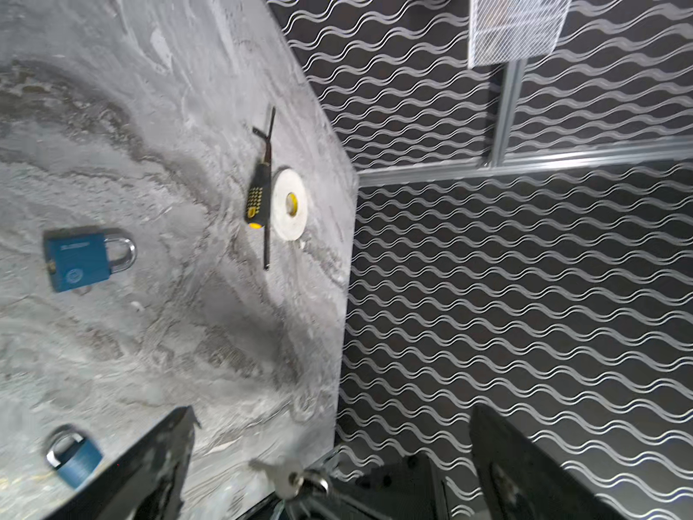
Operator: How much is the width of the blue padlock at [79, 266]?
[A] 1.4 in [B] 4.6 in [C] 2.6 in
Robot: [A]
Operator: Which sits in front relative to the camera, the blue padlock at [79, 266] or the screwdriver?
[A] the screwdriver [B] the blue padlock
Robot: [B]
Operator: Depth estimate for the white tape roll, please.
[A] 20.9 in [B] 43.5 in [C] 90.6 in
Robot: [A]
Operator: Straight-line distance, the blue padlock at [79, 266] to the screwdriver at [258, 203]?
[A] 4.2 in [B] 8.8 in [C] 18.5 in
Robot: [B]
